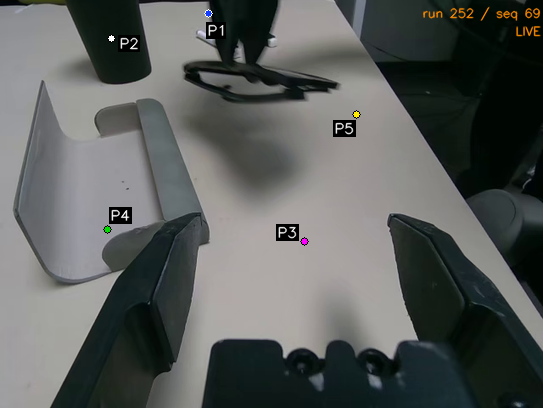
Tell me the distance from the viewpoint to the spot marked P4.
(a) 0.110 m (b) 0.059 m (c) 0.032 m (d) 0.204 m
d
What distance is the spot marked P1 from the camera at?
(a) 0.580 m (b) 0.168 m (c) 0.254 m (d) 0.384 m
a
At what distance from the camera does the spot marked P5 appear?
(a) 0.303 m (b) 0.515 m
a
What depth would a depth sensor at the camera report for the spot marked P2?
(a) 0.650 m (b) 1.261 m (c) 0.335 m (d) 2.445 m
c
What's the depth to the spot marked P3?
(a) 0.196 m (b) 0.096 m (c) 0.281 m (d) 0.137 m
a
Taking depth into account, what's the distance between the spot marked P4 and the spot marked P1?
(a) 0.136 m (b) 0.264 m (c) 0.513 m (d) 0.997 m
c
